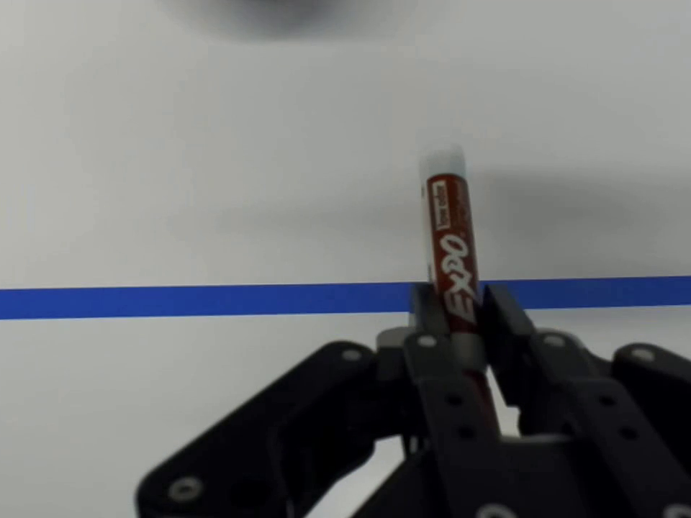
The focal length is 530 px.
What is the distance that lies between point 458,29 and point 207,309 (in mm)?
238

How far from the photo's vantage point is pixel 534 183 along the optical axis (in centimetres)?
33.3

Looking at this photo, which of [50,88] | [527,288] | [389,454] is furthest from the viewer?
[389,454]

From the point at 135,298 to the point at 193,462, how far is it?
0.298m

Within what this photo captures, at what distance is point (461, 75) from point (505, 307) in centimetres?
19.7

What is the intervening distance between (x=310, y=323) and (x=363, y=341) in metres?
0.041

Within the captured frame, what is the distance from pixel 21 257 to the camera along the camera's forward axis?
347 millimetres

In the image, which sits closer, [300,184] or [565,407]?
[565,407]

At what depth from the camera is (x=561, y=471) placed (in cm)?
8.7

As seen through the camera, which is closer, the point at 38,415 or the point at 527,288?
the point at 527,288

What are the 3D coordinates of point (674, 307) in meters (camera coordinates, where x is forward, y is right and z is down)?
(0.377, 0.239, 0.035)

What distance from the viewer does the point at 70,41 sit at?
29.1 centimetres

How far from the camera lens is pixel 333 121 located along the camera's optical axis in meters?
0.313

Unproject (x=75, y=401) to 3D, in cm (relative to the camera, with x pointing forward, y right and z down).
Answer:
(40.2, -20.1, 10.7)

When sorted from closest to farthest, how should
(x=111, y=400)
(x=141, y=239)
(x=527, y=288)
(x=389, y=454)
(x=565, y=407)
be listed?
1. (x=565, y=407)
2. (x=141, y=239)
3. (x=527, y=288)
4. (x=111, y=400)
5. (x=389, y=454)

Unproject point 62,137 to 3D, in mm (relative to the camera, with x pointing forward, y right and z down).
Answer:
(314, -164, -71)

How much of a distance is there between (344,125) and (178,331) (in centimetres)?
18.5

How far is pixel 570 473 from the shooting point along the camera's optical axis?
86 millimetres

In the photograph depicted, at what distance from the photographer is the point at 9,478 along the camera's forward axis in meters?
0.435

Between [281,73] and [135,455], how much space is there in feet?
1.050

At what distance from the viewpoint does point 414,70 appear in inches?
11.86

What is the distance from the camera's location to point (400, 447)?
0.424 m

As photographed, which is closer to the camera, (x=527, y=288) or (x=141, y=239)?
(x=141, y=239)
